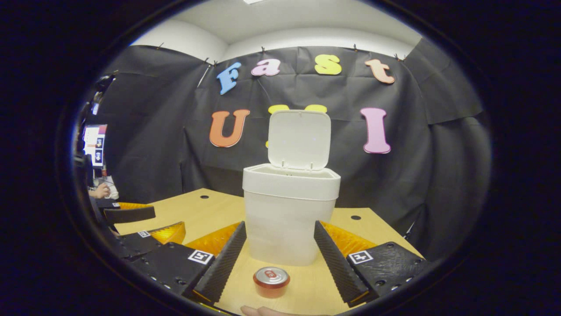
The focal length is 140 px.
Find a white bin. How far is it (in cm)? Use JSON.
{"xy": [291, 187], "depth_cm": 24.8}
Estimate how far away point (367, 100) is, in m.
0.646
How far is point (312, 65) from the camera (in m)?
0.735
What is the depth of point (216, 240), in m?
0.096
